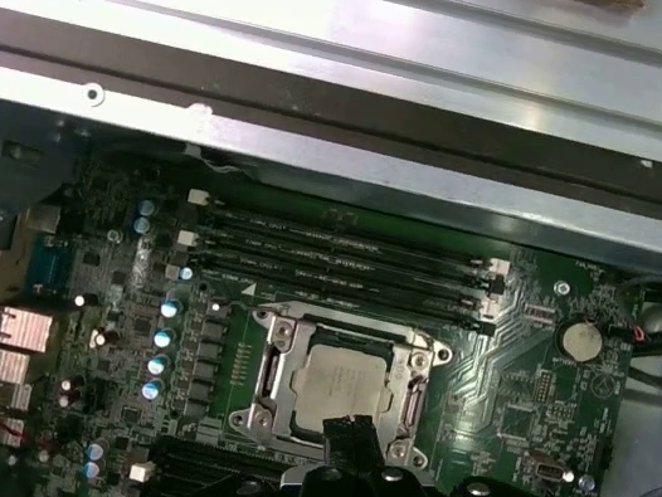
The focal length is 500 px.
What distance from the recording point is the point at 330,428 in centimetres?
15.1

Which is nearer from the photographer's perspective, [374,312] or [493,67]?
[374,312]

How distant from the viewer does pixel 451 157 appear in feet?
0.342

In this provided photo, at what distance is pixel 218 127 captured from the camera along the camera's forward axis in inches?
4.06

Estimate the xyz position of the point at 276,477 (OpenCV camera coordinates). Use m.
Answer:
(-0.027, 0.114, 0.246)

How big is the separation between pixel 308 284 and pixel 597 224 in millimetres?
162

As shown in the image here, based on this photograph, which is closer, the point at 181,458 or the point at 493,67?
the point at 181,458

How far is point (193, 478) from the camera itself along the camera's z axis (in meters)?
0.247

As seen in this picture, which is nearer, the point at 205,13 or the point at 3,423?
the point at 3,423

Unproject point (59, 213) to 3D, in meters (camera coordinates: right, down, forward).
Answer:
(-0.124, -0.016, 0.225)

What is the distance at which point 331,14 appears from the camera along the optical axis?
0.276 meters

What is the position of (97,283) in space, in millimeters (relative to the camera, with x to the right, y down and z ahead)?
(-118, 18, 249)

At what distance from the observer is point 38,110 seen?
0.348ft

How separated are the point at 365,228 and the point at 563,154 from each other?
0.152 metres

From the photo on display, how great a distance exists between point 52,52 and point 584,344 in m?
0.255

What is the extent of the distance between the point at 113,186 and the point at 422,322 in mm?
171

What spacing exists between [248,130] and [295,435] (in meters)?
0.185

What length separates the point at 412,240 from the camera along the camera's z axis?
0.253 metres

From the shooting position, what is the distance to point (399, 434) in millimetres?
251

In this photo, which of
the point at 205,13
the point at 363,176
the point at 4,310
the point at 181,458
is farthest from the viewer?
the point at 205,13

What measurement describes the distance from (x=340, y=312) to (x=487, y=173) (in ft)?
0.515

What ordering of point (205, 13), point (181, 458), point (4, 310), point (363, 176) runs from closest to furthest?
point (363, 176) < point (4, 310) < point (181, 458) < point (205, 13)

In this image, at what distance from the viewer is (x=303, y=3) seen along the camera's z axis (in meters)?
0.275
